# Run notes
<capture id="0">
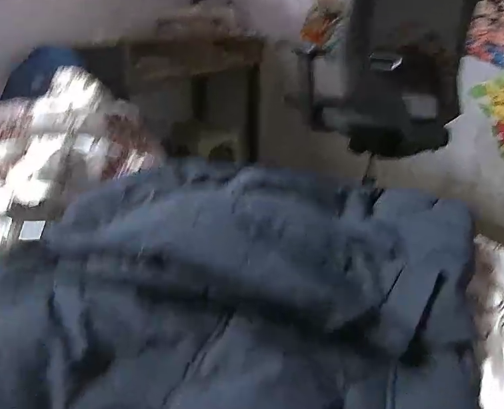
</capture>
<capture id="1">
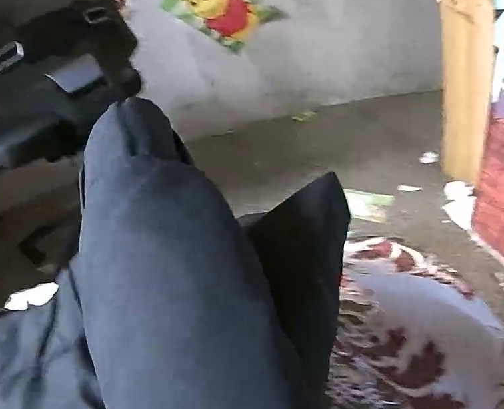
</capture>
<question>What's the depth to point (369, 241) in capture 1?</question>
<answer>Looks like 0.392 m.</answer>
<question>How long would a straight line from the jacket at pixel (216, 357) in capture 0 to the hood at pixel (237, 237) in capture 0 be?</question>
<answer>Best guess: 0.099 m.</answer>
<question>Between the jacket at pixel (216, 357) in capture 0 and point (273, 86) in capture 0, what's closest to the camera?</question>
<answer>The jacket at pixel (216, 357) in capture 0 is nearer.</answer>
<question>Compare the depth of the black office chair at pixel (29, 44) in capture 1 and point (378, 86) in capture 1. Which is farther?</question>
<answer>Probably point (378, 86) in capture 1.</answer>
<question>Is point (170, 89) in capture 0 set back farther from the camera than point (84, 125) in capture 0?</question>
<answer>yes</answer>
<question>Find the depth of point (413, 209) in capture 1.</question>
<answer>Estimated at 1.121 m.</answer>
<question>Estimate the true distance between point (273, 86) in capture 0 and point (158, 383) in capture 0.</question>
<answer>~1.903 m</answer>
